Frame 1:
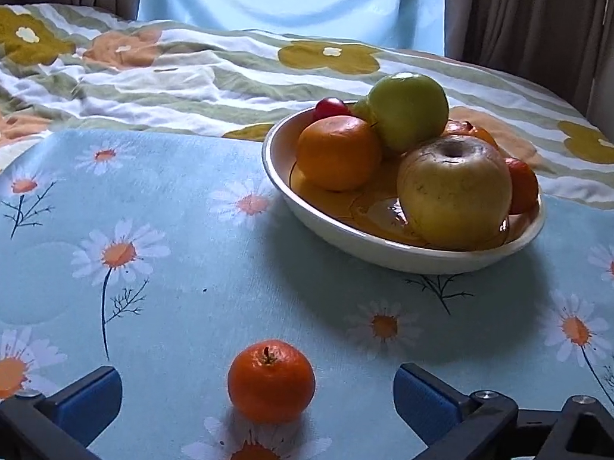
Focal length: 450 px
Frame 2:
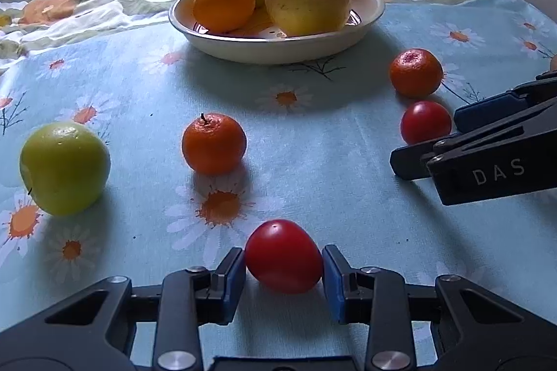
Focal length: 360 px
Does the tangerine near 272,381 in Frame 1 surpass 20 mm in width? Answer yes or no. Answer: yes
